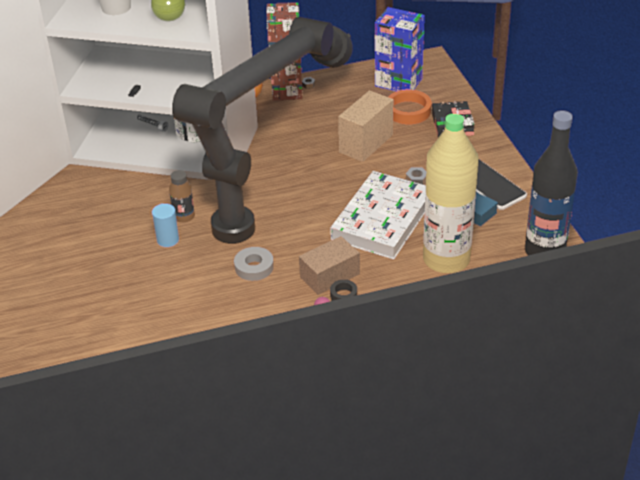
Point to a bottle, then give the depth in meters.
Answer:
(552, 192), 1.983 meters

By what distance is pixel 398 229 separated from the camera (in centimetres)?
212.8

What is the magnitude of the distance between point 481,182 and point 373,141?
9.51 inches

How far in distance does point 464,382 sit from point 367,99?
2.349 ft

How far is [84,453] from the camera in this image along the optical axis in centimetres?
171.9

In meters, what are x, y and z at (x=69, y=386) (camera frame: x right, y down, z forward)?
(-0.356, 0.208, 1.620)

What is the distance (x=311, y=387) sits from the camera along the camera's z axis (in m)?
1.774

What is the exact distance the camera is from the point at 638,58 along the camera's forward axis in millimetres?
3963

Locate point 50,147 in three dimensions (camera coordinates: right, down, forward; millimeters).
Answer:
(-542, -186, 2290)

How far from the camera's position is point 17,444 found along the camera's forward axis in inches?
65.52

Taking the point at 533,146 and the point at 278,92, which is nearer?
the point at 278,92

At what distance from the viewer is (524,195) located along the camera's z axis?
222.8cm

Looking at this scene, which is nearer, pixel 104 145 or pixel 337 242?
pixel 337 242

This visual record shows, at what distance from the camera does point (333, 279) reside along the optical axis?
2.046m

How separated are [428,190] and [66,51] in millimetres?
795

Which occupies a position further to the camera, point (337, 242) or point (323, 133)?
point (323, 133)

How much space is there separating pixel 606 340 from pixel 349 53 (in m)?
0.856

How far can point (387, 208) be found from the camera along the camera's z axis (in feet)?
7.135
